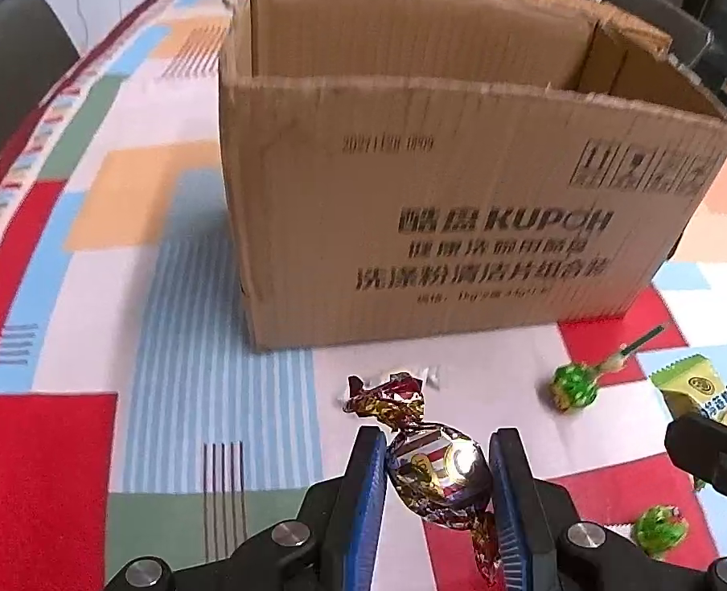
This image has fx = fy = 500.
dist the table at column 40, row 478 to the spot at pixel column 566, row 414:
280mm
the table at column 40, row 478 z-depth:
201mm
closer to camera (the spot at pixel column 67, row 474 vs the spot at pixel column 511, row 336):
the spot at pixel column 67, row 474
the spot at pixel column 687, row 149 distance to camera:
182mm
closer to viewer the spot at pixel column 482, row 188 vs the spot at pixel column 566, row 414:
the spot at pixel column 482, row 188
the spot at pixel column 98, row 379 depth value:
242mm
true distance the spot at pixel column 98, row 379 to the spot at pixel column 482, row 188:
219mm
